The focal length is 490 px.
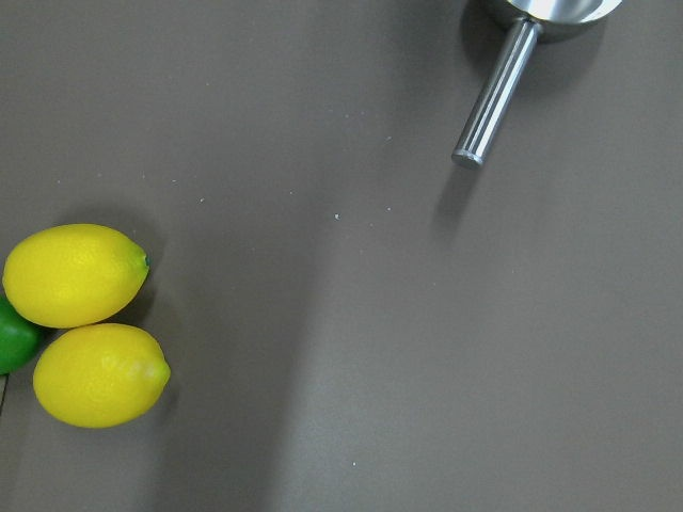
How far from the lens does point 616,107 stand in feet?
1.11

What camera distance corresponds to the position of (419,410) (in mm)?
348

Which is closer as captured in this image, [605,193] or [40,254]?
[40,254]

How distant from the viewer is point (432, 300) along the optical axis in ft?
1.14

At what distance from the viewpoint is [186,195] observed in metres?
0.35

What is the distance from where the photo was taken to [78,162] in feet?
1.18

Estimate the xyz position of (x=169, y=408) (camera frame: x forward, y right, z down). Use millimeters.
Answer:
(358, -126, 112)

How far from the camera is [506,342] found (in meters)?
0.34

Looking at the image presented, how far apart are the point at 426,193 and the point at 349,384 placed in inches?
5.73

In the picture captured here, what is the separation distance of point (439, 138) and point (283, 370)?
0.650 ft

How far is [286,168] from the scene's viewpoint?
0.35 metres

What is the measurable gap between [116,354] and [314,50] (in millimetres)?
243

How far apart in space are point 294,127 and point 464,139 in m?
0.12

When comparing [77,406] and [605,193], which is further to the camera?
[605,193]

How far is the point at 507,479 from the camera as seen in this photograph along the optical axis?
1.134ft

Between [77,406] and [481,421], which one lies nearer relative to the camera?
[77,406]

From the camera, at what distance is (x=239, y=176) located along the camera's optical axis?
0.35 meters

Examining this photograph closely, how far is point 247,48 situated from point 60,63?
13.8cm

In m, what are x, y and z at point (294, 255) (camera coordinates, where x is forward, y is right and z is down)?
(0.352, -0.035, 0.001)

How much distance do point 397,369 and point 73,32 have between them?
0.34m

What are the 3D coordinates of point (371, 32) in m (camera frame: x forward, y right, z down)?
(0.347, 0.020, -0.156)
